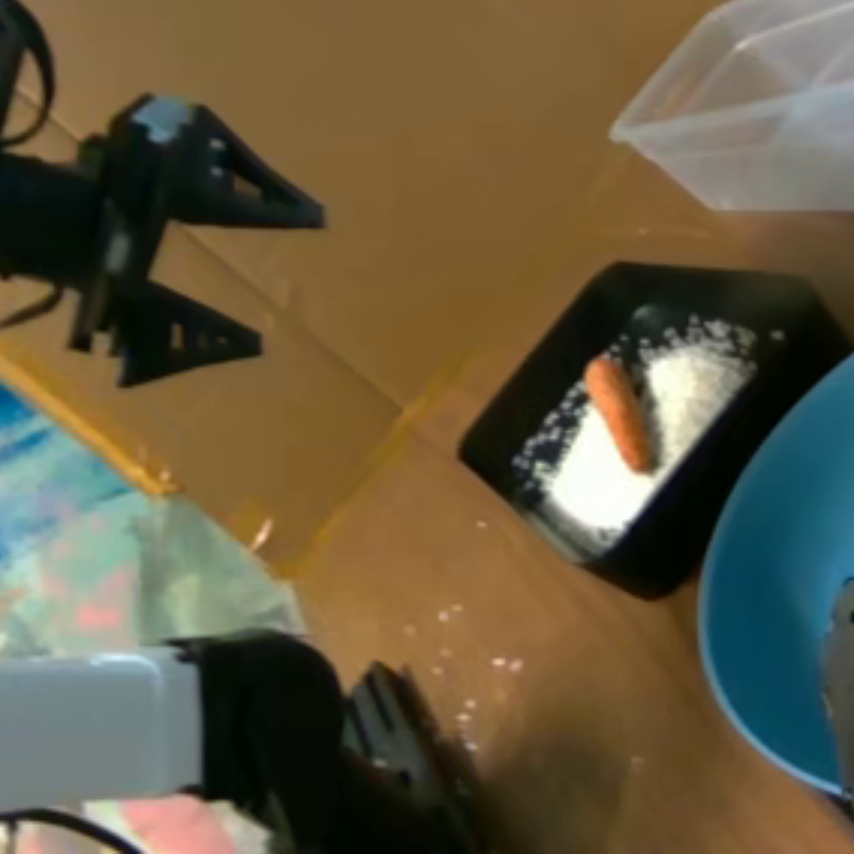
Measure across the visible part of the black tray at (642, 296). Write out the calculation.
Physical span ~ 19.6 cm
Opposite edges: (552, 543), (742, 271)
Span in pixels = sqrt((742 - 552)**2 + (543 - 271)**2) = 332 px
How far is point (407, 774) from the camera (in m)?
0.511
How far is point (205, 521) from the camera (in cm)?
102.5
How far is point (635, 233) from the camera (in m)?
0.848
